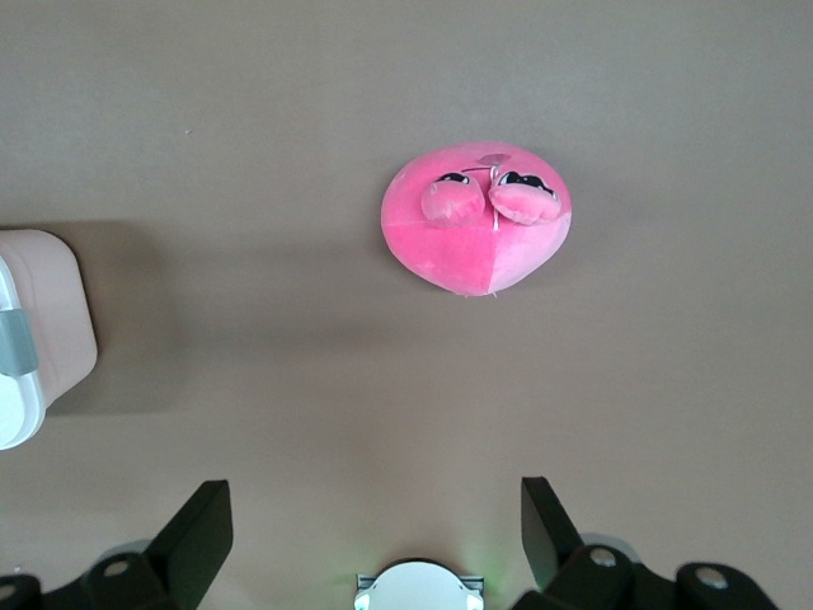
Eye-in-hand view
What distance separates the toy at column 475, row 212 from the camera?
Answer: 38.3 centimetres
Could you tell me the width of the toy at column 475, row 212?
Answer: 17.2 centimetres
What's the distance to the lid at column 20, row 390 from the camera position?
Answer: 48.7 centimetres
